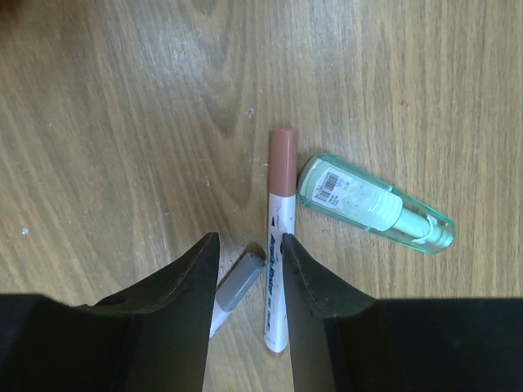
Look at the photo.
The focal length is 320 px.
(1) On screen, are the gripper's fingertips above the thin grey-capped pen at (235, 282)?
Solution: Yes.
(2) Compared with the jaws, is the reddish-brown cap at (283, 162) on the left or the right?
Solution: Going by the photo, right.
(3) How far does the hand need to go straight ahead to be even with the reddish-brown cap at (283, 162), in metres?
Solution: About 0.027 metres.
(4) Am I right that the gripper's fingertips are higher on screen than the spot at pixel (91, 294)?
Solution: Yes.
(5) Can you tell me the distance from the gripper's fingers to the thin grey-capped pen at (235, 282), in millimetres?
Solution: It measures 29 millimetres.
